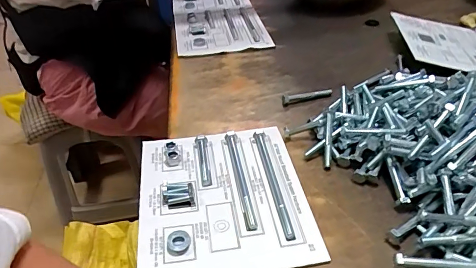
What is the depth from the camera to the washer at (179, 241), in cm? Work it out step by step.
Edge pixels: (178, 230), (178, 256)
Physical size across the line of sight ≈ 2.7 cm
Size in pixels = 256 - 230 = 26 px
Focal length ≈ 390 px
Depth = focal length × physical size / size in pixels = 390 × 2.7 / 26 = 40.5 cm
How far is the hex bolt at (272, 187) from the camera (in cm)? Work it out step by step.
Edge pixels: (258, 133), (292, 240)
Physical size across the line of sight ≈ 13.8 cm
Size in pixels = √((292 - 258)² + (240 - 133)²) = 112 px
Depth = focal length × physical size / size in pixels = 390 × 13.8 / 112 = 48.1 cm
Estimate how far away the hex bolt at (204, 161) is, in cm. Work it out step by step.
Edge pixels: (200, 136), (206, 186)
Physical size across the line of sight ≈ 6.5 cm
Size in pixels = √((206 - 200)² + (186 - 136)²) = 50 px
Depth = focal length × physical size / size in pixels = 390 × 6.5 / 50 = 50.7 cm
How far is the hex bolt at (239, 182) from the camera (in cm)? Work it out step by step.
Edge pixels: (229, 134), (253, 231)
Physical size across the line of sight ≈ 12.1 cm
Size in pixels = √((253 - 229)² + (231 - 134)²) = 100 px
Depth = focal length × physical size / size in pixels = 390 × 12.1 / 100 = 47.2 cm
